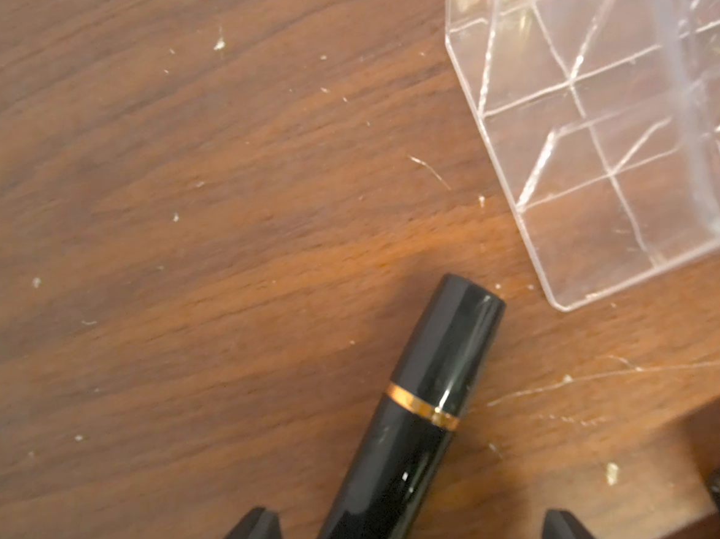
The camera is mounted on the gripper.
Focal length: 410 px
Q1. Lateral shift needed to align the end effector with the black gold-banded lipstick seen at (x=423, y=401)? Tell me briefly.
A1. Probably 0.004 m right.

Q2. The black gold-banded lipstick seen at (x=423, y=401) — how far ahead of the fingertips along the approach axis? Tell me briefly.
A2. I'd say 0.016 m.

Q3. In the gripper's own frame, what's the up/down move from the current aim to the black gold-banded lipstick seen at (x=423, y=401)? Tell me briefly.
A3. Jog 0.018 m up.

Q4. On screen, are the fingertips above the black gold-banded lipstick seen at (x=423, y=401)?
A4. No.

